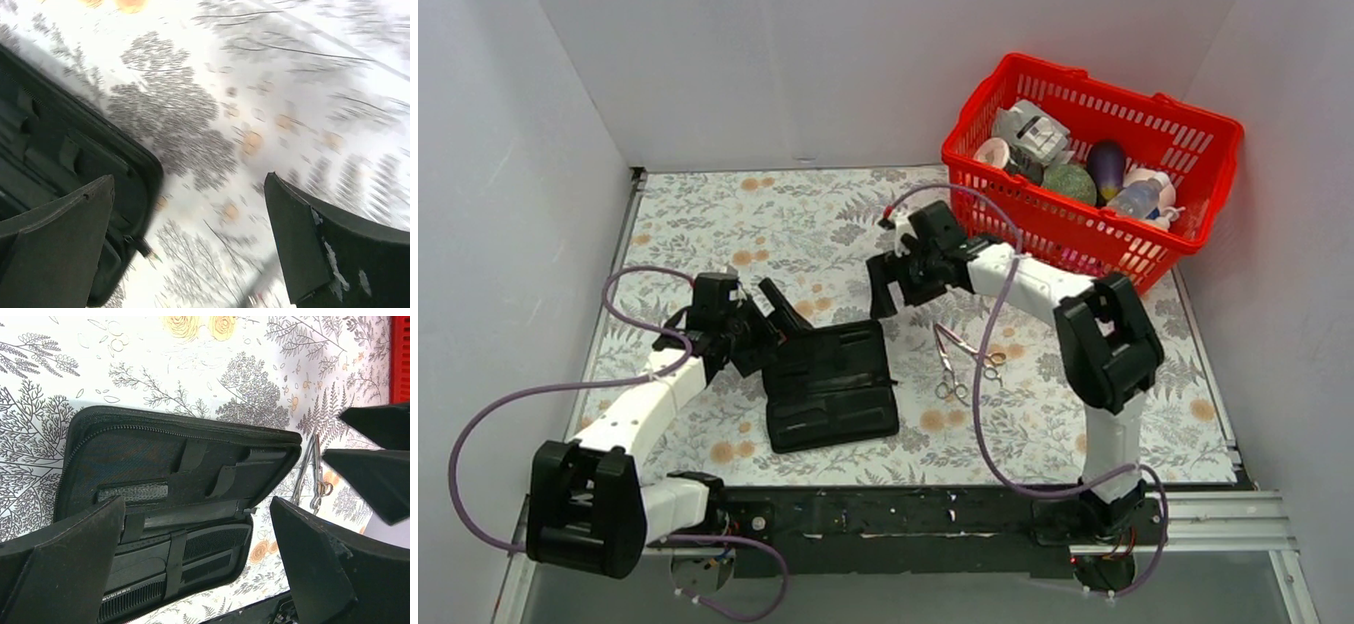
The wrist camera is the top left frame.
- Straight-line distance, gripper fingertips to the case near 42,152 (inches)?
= 6.9
